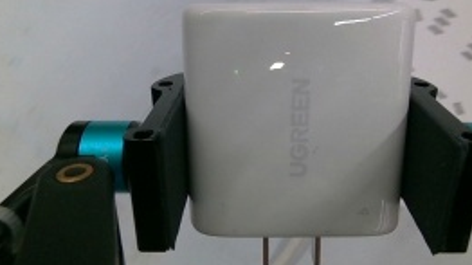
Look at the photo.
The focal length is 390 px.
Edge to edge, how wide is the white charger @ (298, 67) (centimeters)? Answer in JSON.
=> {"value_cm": 5.0}
